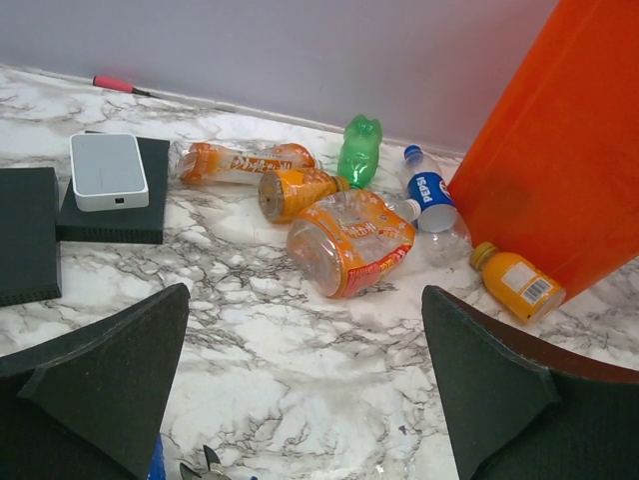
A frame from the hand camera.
From the wrist camera's view, on which side of the gripper, right or left, could another object sit without sharing the blue-labelled bottle at pixel 444,234's side?
Answer:
Left.
When laying out callouts, which side of the orange bottle at pixel 531,294, left or right, is nearer the gripper?
Answer:
Left.
If the gripper ignored the item closer to the image's top edge, which of the orange bottle at pixel 531,294 or the green-capped bottle at pixel 357,162 would it pick?
Answer:
The orange bottle.
For the orange bottle at pixel 531,294 to stay on its side of the gripper but get farther away, must it move left or right in the camera's view?
Answer:
Right.
With the camera's leftward direction counted as positive, is the sideways correction the gripper needs to line up with the blue-labelled bottle at pixel 444,234 positive or negative?
Answer:
Negative.
